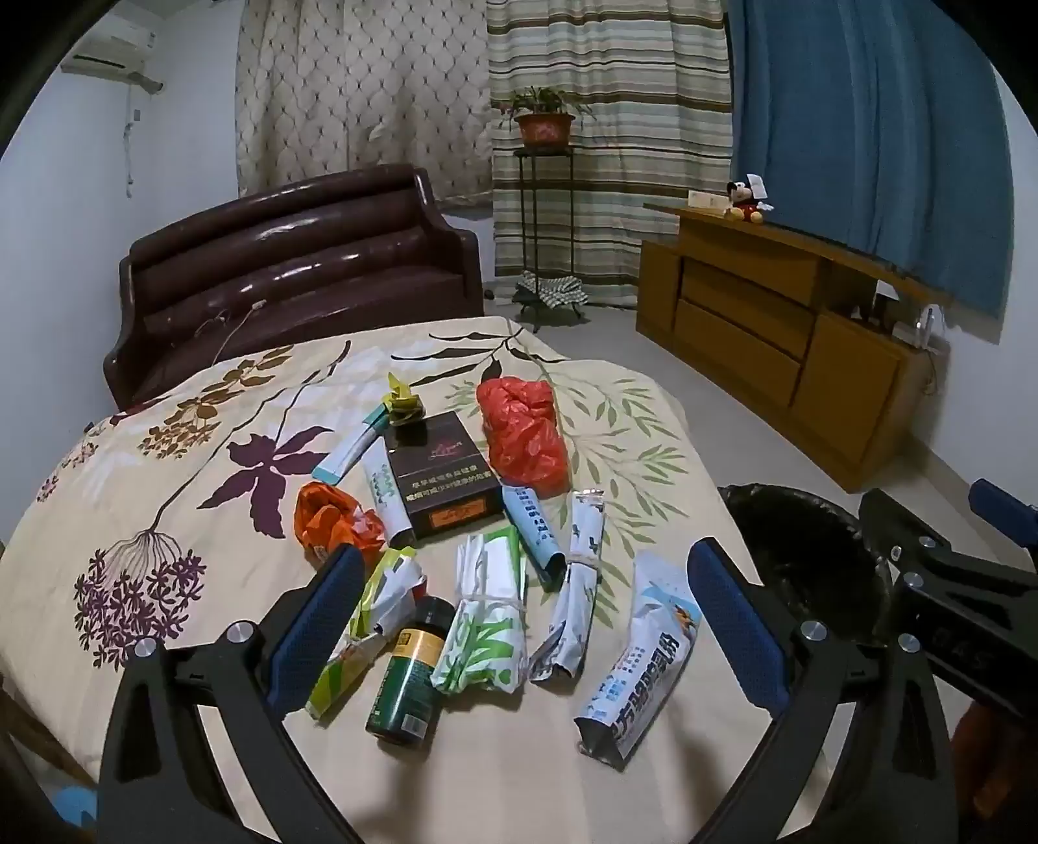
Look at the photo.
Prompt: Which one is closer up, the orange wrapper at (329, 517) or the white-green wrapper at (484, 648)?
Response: The white-green wrapper

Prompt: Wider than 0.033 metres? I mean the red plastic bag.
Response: Yes

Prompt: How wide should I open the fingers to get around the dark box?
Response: Approx. 0.053 metres

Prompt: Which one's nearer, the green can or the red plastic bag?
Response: The green can

